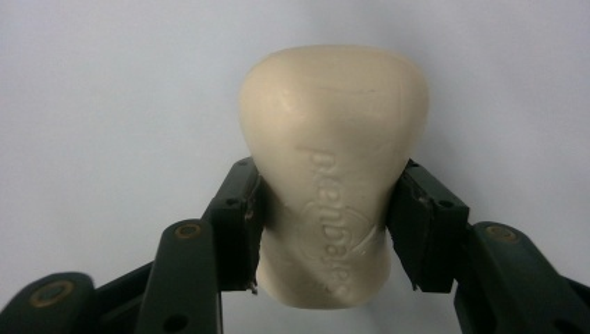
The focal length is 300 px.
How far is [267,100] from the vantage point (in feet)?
0.215

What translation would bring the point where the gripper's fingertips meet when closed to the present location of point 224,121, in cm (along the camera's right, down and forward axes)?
(-4.5, -3.0, 4.3)

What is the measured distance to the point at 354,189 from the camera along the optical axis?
0.068 meters

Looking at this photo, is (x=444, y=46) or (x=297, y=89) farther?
(x=444, y=46)

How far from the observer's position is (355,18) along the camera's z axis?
15.3cm

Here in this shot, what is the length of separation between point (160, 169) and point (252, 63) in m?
0.073

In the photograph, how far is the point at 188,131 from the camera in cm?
15.6

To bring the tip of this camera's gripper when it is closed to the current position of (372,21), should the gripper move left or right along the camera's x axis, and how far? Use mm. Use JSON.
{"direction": "right", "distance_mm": 30}

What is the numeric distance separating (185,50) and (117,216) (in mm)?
94

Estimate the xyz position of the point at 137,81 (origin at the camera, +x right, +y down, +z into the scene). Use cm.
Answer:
(-8.2, -4.4, 15.7)

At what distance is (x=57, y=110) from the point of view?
158mm

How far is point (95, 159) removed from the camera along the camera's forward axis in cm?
15.8

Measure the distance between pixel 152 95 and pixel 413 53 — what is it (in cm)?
13.6

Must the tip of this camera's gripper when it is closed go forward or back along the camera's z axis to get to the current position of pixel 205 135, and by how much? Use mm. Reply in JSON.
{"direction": "forward", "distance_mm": 44}

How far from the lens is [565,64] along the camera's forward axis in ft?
0.492

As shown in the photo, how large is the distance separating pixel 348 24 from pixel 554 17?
0.102m

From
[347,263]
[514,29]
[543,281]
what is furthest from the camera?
[514,29]

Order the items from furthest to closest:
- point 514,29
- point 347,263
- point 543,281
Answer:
point 514,29 → point 347,263 → point 543,281

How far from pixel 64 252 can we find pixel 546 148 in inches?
10.05

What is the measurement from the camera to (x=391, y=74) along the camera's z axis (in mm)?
63

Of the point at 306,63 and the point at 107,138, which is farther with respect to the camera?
the point at 107,138

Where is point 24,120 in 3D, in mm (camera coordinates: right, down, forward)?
(-143, -25, 159)

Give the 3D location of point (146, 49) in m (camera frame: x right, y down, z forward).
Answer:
(-0.077, -0.061, 0.156)

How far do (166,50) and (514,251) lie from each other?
0.165 m

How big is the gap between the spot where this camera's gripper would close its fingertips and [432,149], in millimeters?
75

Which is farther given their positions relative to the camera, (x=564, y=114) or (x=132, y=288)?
(x=564, y=114)

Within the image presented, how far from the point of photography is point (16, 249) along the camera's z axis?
16.1 centimetres
